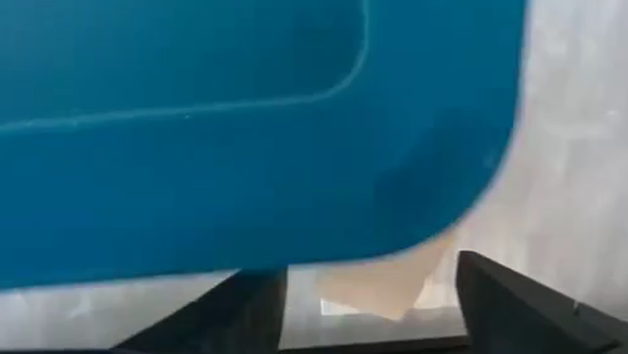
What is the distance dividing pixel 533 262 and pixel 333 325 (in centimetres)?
7.5

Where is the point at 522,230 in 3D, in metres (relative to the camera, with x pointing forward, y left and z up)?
(0.132, -0.071, -0.018)

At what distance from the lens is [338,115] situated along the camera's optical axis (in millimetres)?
111

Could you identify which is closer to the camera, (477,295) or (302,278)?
(477,295)

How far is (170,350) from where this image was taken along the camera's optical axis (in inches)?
2.26

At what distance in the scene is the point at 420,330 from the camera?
0.145m

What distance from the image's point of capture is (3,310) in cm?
14.0

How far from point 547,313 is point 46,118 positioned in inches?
5.12

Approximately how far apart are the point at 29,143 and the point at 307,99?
76 millimetres

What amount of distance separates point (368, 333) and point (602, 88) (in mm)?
110

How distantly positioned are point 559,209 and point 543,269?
0.024m

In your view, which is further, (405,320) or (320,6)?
(405,320)

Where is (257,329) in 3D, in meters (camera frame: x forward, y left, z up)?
(0.078, 0.011, -0.030)

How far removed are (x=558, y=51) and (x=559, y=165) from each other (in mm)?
35

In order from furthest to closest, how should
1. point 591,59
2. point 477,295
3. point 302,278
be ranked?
point 302,278
point 591,59
point 477,295

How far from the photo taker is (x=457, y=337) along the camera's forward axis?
0.145 meters

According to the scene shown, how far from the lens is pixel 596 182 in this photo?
0.126 metres

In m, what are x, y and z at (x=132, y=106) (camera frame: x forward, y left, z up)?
(0.117, 0.050, 0.019)

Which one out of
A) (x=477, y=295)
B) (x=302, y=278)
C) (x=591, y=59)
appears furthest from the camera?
(x=302, y=278)

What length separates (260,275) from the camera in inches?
3.41

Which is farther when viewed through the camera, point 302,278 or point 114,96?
point 302,278

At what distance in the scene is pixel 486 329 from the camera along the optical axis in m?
0.086

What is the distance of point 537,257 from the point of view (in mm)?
136
